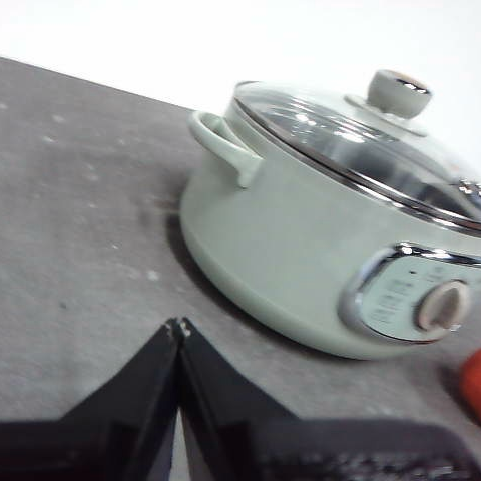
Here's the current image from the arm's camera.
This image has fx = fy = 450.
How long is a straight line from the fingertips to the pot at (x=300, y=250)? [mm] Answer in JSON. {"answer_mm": 191}
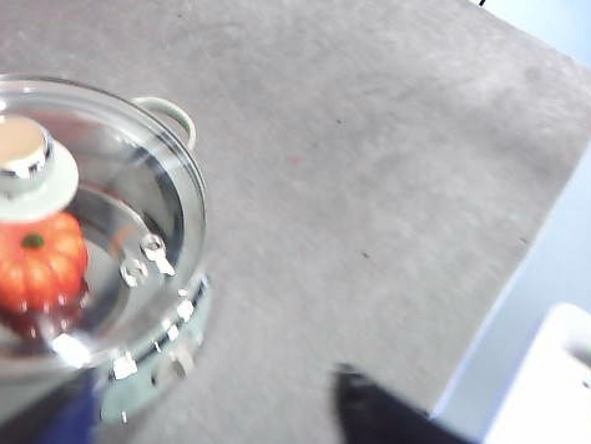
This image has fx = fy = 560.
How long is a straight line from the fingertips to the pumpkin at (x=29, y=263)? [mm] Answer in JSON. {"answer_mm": 281}
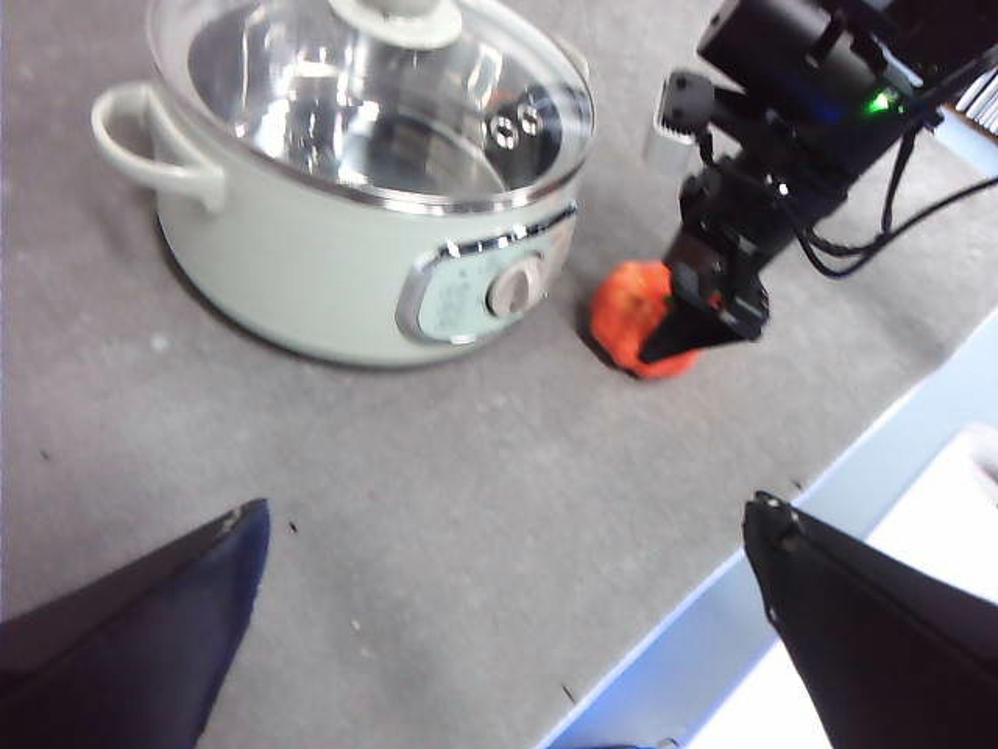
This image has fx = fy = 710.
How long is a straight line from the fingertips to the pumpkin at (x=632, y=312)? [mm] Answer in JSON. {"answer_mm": 346}
